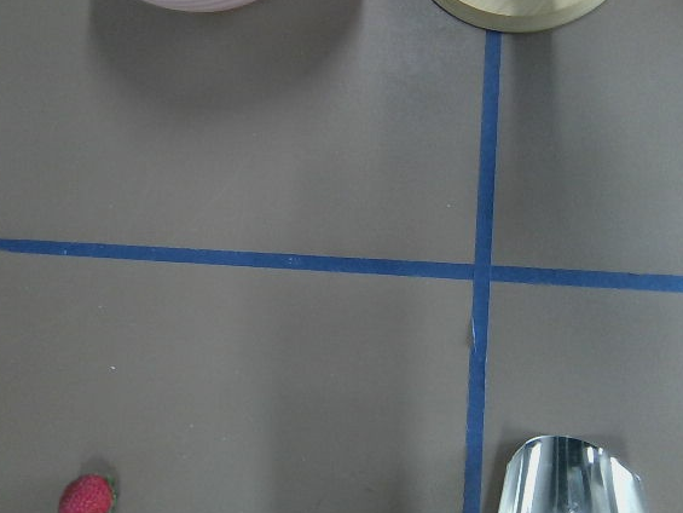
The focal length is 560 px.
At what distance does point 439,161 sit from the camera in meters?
0.359

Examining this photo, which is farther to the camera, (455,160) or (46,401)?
(46,401)

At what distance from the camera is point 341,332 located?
358 mm

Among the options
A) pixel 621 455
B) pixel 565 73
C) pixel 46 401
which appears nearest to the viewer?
pixel 621 455

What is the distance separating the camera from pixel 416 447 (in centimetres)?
34.4

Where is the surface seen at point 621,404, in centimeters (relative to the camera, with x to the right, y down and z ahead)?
(16.3, 8.6, 33.0)

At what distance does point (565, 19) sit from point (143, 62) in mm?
287

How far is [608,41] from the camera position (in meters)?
0.350

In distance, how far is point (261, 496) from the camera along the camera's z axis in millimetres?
356

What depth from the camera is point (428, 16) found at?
36.9 cm

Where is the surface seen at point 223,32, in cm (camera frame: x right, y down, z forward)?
(-8.3, -15.8, 39.0)

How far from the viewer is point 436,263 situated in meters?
0.353

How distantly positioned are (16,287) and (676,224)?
1.435ft

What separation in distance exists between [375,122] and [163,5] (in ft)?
0.497

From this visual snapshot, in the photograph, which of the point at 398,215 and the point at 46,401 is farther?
the point at 46,401

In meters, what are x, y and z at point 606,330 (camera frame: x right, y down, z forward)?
(0.157, 0.044, 0.335)

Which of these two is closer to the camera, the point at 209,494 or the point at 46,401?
the point at 209,494

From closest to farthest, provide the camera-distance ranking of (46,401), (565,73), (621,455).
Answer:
(621,455)
(565,73)
(46,401)

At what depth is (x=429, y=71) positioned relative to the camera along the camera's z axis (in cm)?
36.5

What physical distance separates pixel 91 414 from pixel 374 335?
0.657 ft

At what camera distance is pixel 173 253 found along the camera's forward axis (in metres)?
0.380

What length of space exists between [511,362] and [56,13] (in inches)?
16.04

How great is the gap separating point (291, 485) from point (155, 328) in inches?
5.37
